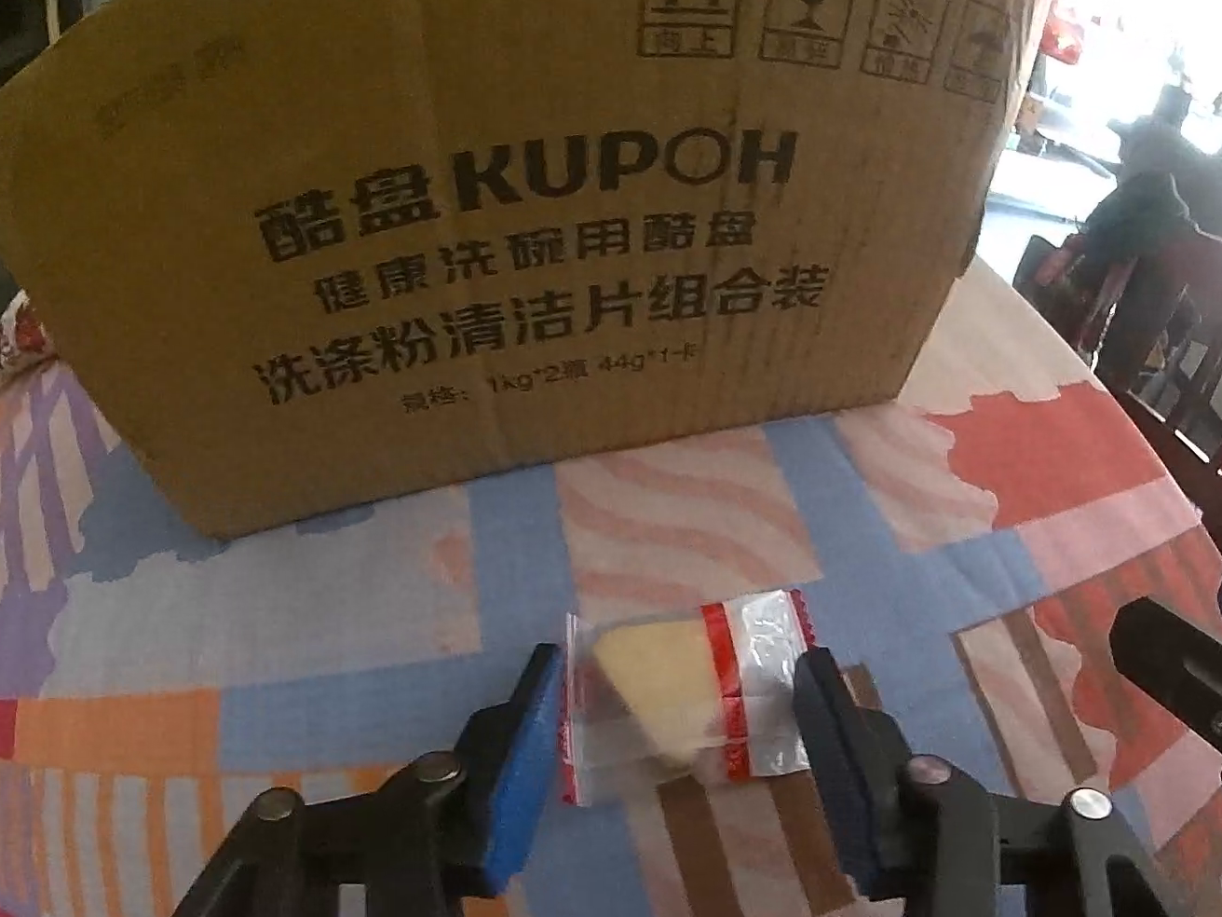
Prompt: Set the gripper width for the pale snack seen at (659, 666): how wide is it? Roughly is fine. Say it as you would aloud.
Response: Twenty-two millimetres

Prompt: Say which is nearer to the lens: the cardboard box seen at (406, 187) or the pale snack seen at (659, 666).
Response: The cardboard box

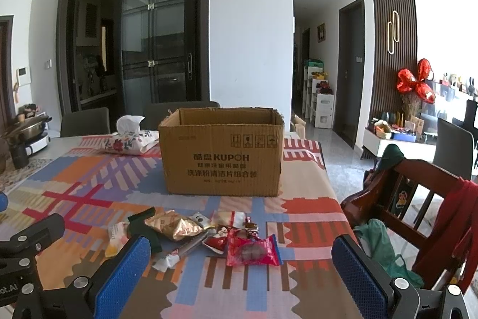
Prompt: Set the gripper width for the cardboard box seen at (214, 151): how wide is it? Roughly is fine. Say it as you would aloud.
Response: Two hundred twenty-eight millimetres

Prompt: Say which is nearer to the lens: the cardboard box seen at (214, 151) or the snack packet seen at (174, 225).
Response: The snack packet

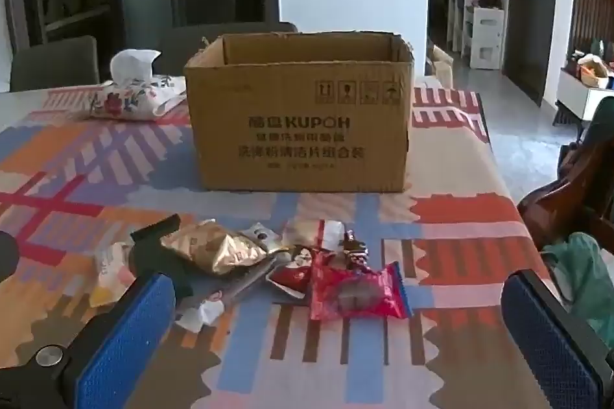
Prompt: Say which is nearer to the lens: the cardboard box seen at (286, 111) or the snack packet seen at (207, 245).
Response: The snack packet

